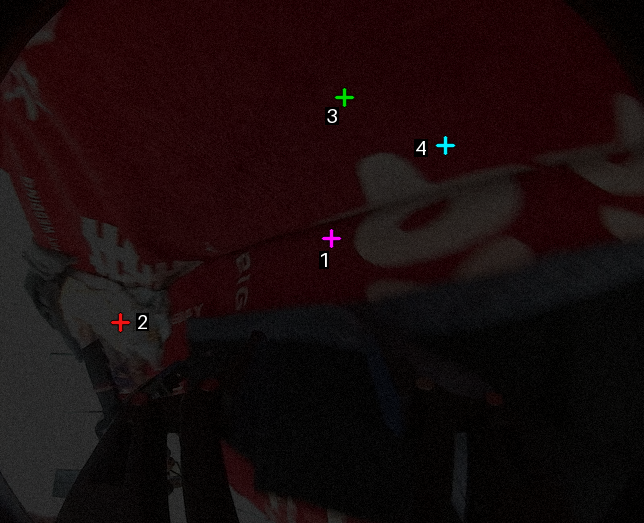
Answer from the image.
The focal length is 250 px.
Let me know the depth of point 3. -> 4.8 inches
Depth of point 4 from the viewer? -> 5.1 inches
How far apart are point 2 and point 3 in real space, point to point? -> 29.2 inches
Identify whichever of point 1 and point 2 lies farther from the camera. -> point 2
